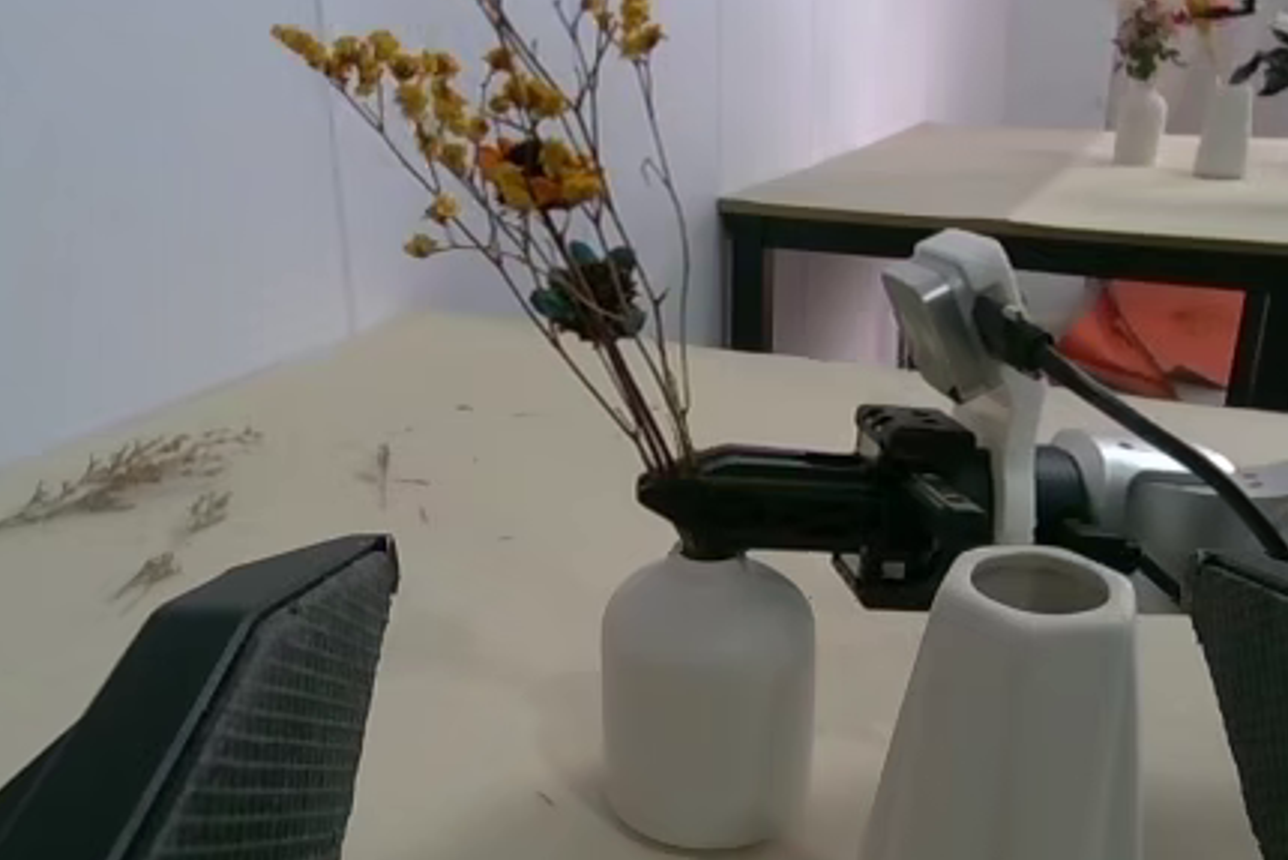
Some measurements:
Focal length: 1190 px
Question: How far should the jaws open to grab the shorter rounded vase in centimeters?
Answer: About 6.7 cm

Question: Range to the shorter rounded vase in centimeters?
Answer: About 35.9 cm

